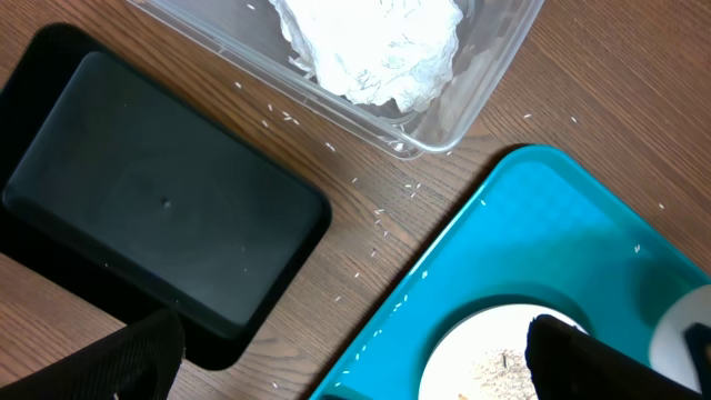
### How far across, left or right, is the tray at pixel x=544, y=243 from the jaws?
Right 0.186 m.

### Determine if the end effector, advanced 0.4 m along its pointing direction, would still be short of the tray at pixel x=544, y=243.
No.

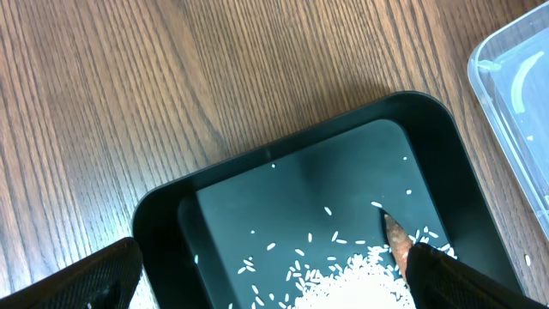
### How far across, left or right, is the black tray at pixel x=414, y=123 from the jaws?
Right 0.087 m.

